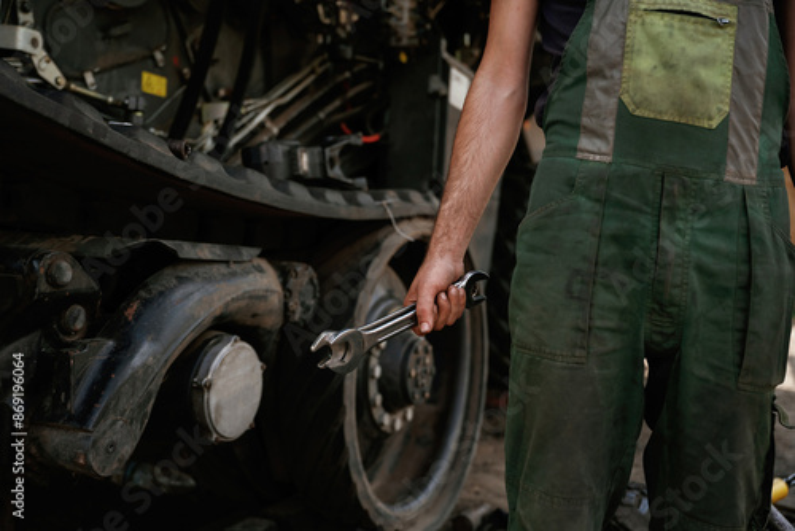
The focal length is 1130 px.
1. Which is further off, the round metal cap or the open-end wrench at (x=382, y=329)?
round metal cap
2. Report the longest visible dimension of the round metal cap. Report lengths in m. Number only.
0.18
